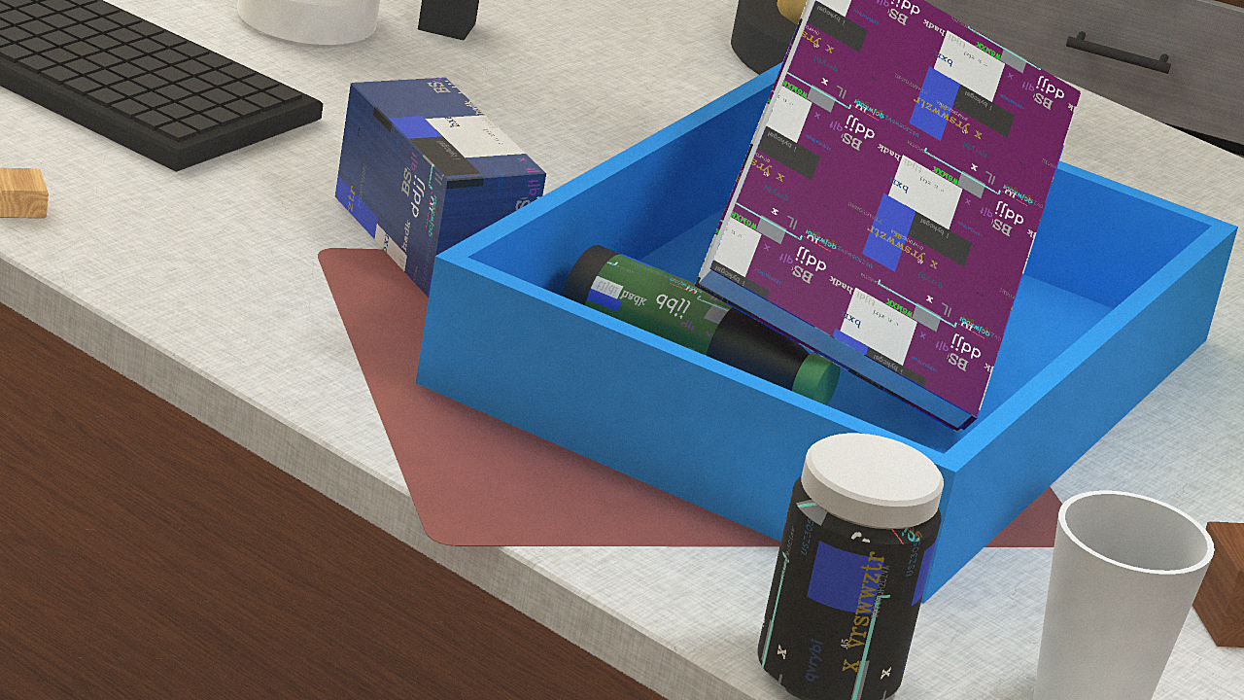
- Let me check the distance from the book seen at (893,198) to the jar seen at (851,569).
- 1.2 ft.
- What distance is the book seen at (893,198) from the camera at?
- 5.7 ft.
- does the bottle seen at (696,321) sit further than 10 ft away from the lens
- No.
